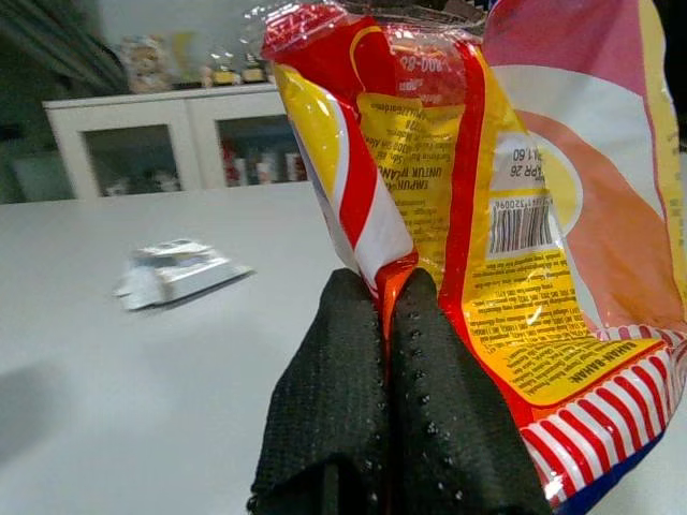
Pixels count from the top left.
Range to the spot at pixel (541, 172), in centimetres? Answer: approx. 13.7 centimetres
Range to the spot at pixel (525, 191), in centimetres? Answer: approx. 13.6 centimetres
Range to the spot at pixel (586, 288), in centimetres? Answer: approx. 14.3 centimetres
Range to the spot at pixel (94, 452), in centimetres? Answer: approx. 24.8 centimetres
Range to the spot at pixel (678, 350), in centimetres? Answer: approx. 12.5 centimetres
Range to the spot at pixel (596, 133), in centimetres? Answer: approx. 13.6 centimetres
